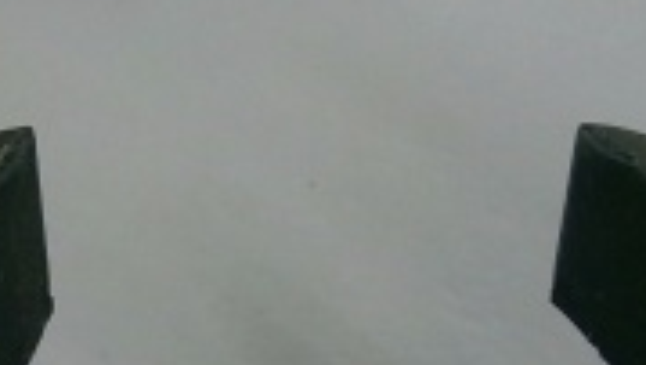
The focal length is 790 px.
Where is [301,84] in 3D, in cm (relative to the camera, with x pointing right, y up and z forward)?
(-0.6, 2.5, 20.0)

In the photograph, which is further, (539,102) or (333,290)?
(539,102)

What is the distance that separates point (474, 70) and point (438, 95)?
0.013 meters

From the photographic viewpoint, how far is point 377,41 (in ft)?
0.690

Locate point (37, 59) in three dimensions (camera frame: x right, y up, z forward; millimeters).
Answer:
(-76, 33, 203)

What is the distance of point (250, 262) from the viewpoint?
169 millimetres

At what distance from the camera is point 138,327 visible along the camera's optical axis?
158mm

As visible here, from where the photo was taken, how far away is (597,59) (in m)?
0.208

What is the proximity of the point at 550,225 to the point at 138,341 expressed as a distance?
93 millimetres

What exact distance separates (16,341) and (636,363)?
0.074 m

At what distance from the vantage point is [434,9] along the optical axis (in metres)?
0.218

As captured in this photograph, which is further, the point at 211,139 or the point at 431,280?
the point at 211,139

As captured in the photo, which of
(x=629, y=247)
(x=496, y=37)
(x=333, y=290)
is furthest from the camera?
(x=496, y=37)

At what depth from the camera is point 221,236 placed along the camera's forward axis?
172 millimetres

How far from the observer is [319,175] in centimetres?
18.4

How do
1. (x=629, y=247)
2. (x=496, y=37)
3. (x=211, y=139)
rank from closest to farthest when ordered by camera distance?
(x=629, y=247)
(x=211, y=139)
(x=496, y=37)

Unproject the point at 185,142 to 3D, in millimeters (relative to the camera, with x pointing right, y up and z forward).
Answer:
(-34, 10, 188)

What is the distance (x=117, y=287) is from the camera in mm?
164

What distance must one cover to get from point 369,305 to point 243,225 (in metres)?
0.033

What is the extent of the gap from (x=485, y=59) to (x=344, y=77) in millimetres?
37

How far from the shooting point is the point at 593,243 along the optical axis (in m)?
0.103

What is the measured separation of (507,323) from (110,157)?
97mm

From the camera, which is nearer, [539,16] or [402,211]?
[402,211]
